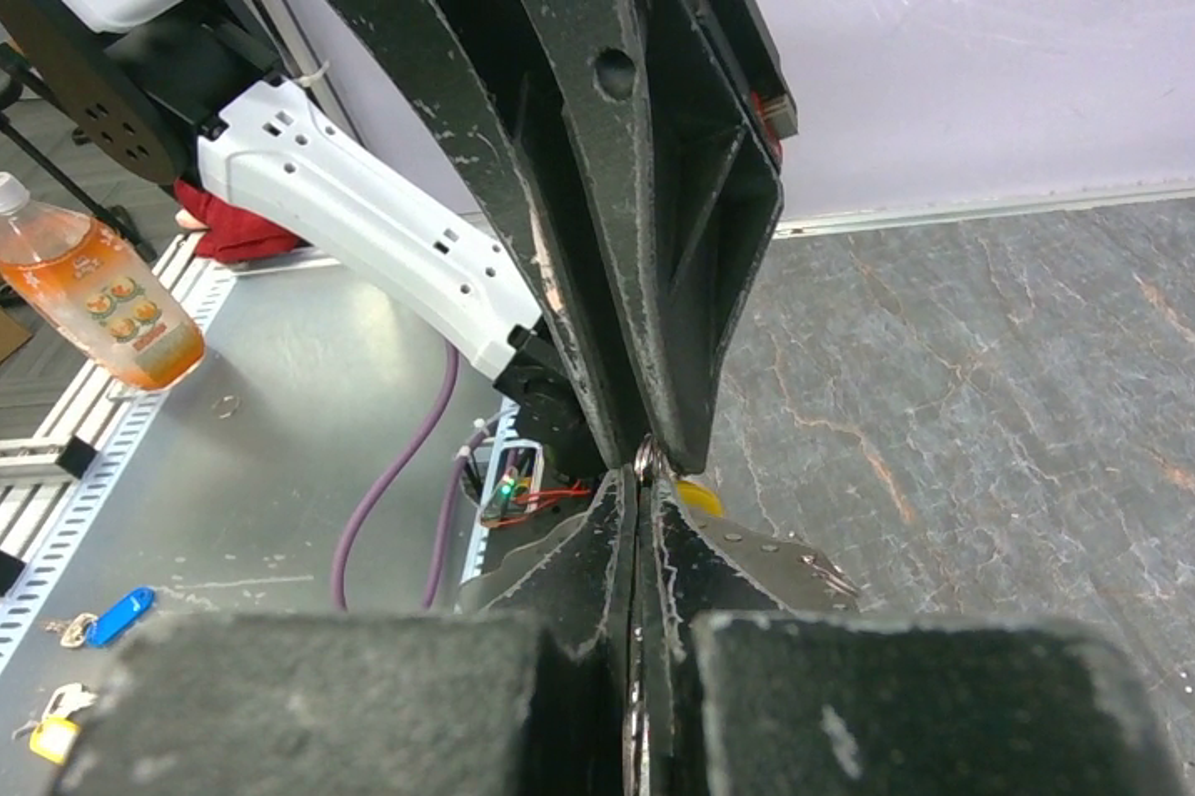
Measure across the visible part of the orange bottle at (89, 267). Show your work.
Actual size ~ 8.4 cm
Edge pixels: (45, 316), (117, 238)
Size in the image = sqrt((117 - 45)**2 + (316 - 238)**2) = 106 px
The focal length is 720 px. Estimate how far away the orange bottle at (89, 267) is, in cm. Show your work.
Depth = focal length * actual size / size in the image = 720 * 8.4 / 106 = 57.1 cm
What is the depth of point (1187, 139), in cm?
63.6
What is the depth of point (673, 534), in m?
0.105
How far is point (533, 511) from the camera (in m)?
0.502
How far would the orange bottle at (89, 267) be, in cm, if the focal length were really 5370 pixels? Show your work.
Depth = focal length * actual size / size in the image = 5370 * 8.4 / 106 = 425.5 cm
